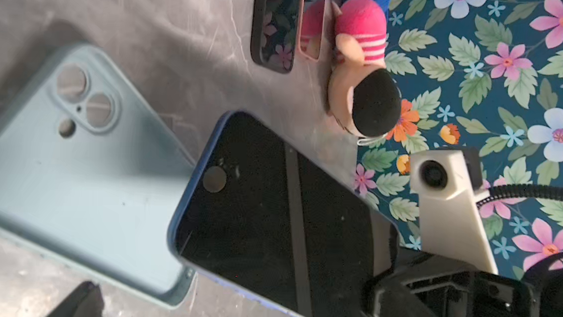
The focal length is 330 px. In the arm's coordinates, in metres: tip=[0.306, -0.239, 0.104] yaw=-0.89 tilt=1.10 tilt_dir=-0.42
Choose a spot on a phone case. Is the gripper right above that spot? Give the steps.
Phone case: pixel (78, 190)
Where the gripper would land: (46, 234)
Offset right in the image ~ 0.015 m
Offset up in the image ~ 0.015 m
Image right, in the arm's axes = (cos(yaw), sin(yaw)) = (cos(-0.89), sin(-0.89)) = (0.629, -0.777)
Image up, in the arm's axes = (-sin(yaw), cos(yaw)) = (0.777, 0.629)
Move = offset right * image right + offset up * image up = 0.015 * (0.629, -0.777) + 0.015 * (0.777, 0.629) = (0.021, -0.002) m
Goal = tip + move = (0.306, -0.239) + (0.021, -0.002) = (0.327, -0.241) m
Distance to move = sqrt(0.021**2 + (-0.002)**2) = 0.021 m
Lined up (within 0.02 m)? 0.021 >= 0.02, so no
